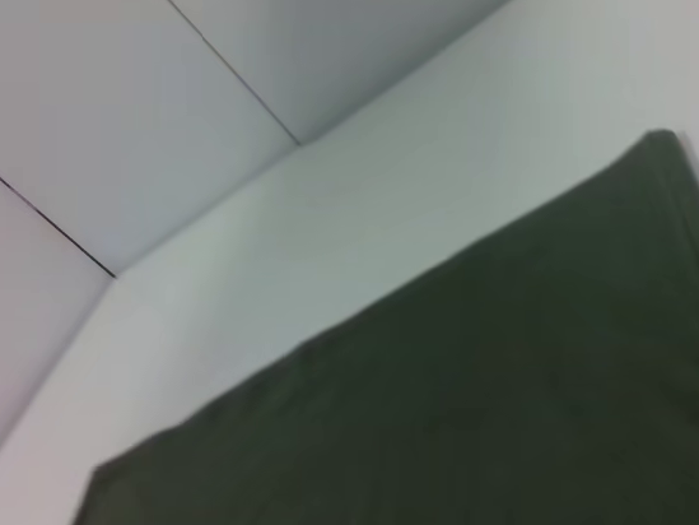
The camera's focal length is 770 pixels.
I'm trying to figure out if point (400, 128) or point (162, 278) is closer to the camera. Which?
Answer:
Point (400, 128).
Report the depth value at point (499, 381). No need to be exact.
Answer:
Roughly 38 cm.
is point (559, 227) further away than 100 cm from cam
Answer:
Nope.
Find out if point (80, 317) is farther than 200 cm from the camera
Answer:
Nope.
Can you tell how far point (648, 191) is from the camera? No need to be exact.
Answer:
Roughly 41 cm.
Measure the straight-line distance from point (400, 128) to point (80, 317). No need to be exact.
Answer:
Roughly 59 cm.
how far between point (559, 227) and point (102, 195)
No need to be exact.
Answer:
Roughly 81 cm.
